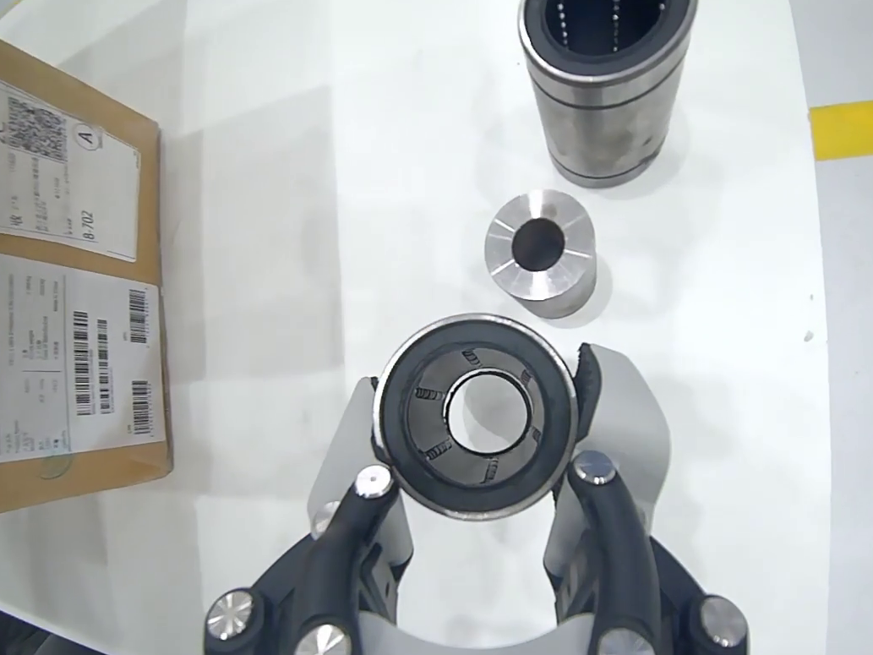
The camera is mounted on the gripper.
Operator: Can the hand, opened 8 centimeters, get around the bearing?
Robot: yes
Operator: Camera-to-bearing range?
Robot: 10.0 centimeters
